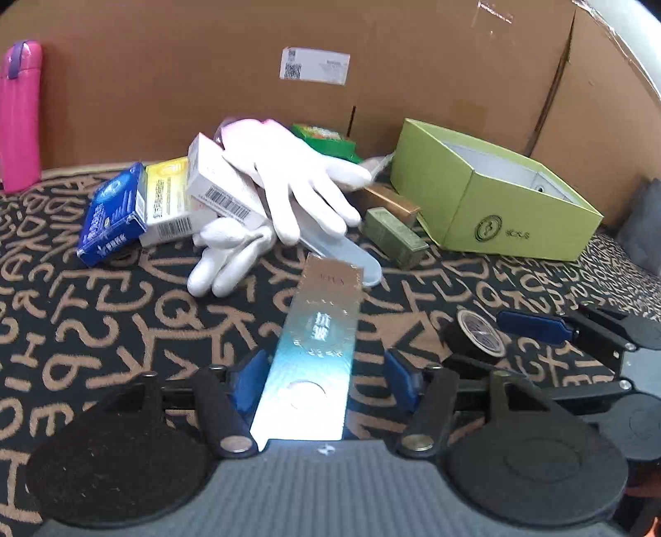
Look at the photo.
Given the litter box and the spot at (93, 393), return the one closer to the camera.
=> litter box not found
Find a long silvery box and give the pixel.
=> (313, 355)
